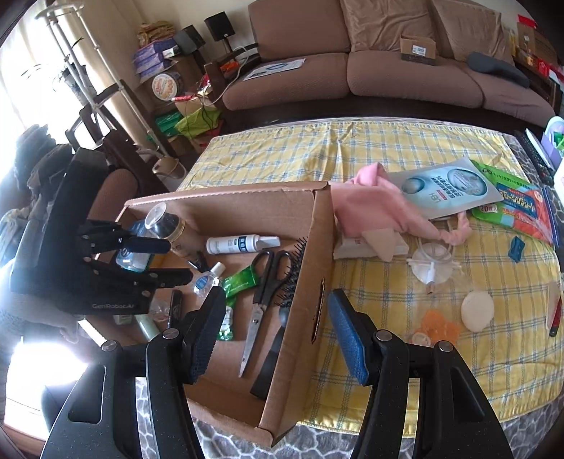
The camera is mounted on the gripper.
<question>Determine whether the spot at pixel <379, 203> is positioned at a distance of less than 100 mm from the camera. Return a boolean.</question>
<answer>False</answer>
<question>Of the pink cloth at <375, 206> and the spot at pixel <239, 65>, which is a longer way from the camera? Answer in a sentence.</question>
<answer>The spot at pixel <239, 65> is the more distant one.</answer>
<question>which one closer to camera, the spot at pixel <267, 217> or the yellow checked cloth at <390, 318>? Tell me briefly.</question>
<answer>The yellow checked cloth at <390, 318>, it seems.</answer>
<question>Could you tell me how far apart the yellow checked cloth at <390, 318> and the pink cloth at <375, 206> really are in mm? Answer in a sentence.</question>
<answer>I get 124 mm.</answer>
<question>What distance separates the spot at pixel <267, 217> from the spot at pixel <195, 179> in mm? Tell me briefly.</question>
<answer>281 mm</answer>
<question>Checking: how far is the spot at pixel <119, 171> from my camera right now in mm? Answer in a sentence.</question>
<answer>The spot at pixel <119, 171> sits about 707 mm away.</answer>
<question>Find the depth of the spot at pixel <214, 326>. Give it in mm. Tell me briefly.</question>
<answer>Depth: 94 mm.</answer>
